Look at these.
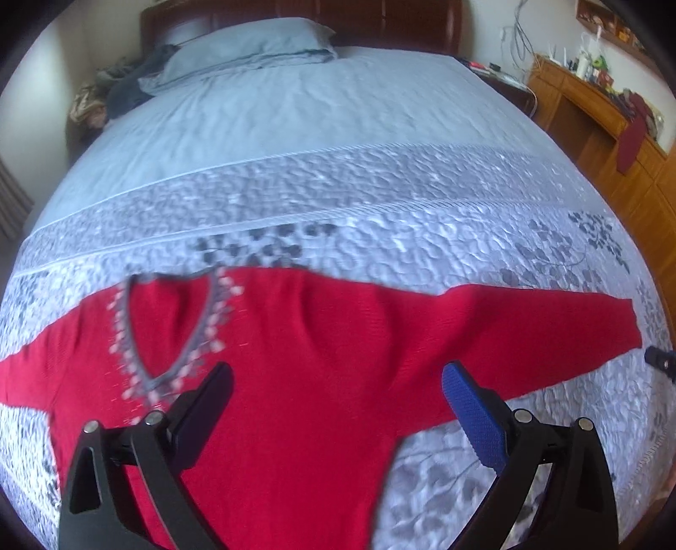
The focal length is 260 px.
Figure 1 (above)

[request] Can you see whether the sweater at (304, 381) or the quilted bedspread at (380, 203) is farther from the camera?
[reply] Looks like the quilted bedspread.
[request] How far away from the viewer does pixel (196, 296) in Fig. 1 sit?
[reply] 27.2cm from the camera.
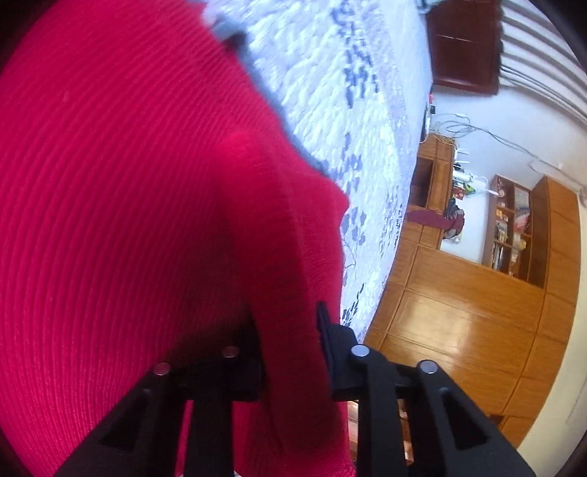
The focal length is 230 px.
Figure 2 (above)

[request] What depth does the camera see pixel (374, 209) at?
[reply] It's roughly 39.0cm from the lens.
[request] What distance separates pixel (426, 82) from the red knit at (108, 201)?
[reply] approx 144.4cm
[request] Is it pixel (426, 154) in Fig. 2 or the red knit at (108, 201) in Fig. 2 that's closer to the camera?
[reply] Closer: the red knit at (108, 201) in Fig. 2
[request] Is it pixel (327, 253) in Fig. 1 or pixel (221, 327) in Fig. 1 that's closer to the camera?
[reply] pixel (221, 327) in Fig. 1
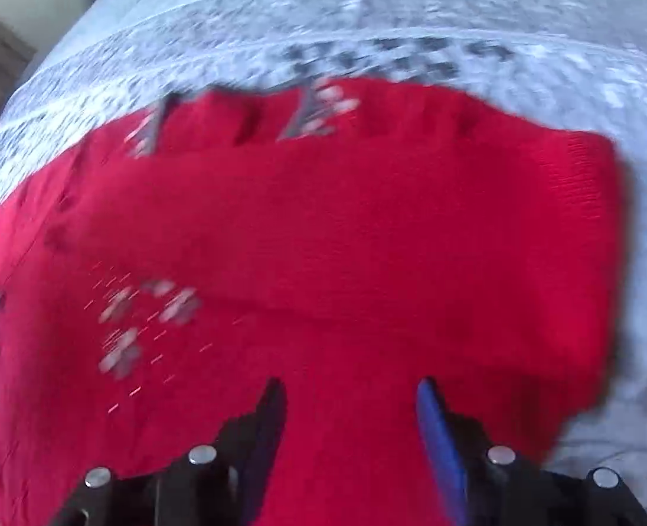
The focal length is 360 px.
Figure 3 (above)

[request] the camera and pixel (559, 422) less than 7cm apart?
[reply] no
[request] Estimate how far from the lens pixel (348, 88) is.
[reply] I'd say 23.2cm.
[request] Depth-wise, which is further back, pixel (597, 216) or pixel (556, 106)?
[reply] That's pixel (556, 106).
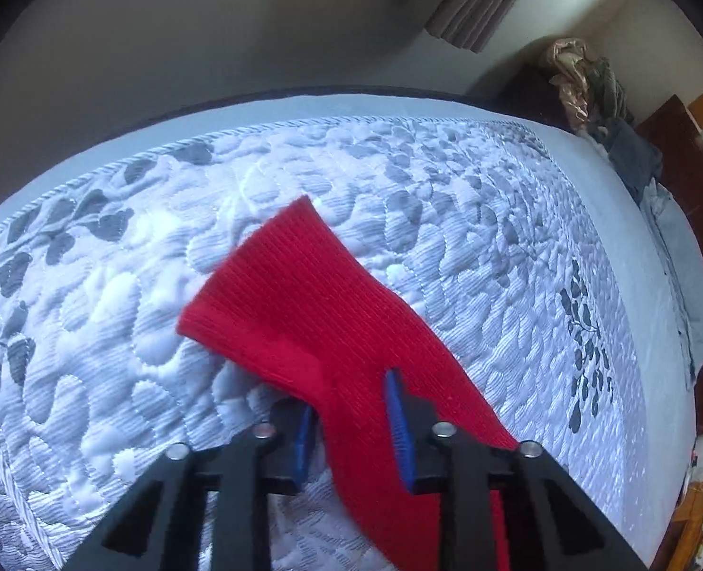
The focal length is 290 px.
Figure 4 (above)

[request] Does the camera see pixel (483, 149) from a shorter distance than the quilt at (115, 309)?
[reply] no
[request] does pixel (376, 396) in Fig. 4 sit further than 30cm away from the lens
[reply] no
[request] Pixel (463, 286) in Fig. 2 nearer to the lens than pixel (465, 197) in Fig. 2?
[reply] yes
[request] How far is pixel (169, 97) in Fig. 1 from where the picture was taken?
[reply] I'd estimate 63.0cm.
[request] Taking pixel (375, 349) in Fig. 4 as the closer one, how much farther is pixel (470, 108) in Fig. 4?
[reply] 18.2cm, approximately.
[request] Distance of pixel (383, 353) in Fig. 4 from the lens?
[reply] The camera is 12.1cm from pixel (383, 353) in Fig. 4.
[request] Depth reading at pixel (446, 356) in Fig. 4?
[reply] Somewhere near 13.6cm.
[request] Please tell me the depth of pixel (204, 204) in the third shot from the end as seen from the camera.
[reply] That's 8.7cm.
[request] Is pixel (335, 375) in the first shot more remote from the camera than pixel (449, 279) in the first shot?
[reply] no
